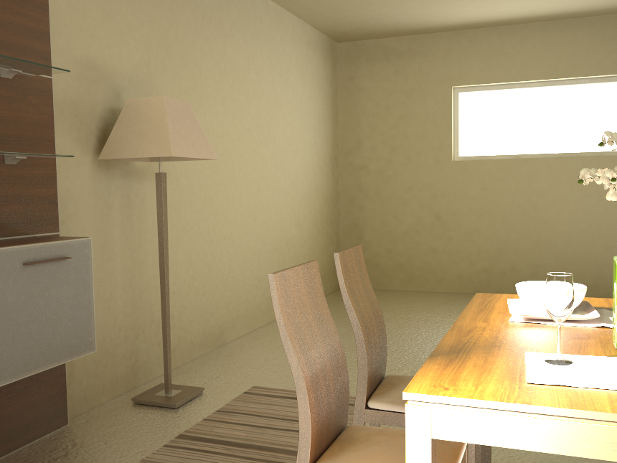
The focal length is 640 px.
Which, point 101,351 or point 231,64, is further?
point 231,64

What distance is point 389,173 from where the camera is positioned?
24.9ft

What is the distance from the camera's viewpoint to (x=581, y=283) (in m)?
6.89

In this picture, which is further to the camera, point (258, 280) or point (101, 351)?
point (258, 280)

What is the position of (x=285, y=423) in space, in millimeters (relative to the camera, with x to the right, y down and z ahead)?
(-124, 1027, 3395)

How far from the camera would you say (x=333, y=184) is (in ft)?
24.9

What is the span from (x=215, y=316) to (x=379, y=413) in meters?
2.86

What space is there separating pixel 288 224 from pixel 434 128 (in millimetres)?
2245

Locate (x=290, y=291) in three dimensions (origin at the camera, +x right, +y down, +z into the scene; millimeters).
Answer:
(-52, 176, 1882)

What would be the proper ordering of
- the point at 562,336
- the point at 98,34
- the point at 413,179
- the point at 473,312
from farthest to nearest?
the point at 413,179, the point at 98,34, the point at 473,312, the point at 562,336

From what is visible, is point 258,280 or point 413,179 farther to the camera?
point 413,179

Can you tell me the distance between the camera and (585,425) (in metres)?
1.31

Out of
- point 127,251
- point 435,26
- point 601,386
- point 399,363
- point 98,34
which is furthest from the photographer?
point 435,26

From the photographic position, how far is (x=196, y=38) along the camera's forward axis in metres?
4.71

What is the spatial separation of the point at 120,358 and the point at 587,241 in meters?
5.13

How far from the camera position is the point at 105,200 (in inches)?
149

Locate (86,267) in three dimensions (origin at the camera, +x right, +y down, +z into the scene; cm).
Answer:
(-107, 17, 307)

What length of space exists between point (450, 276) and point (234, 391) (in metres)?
4.07

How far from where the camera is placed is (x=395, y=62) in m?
7.46

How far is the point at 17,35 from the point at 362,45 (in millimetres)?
5094

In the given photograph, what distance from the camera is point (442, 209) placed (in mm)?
7381

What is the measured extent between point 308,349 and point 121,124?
2268 mm

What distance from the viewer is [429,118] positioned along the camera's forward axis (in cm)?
736
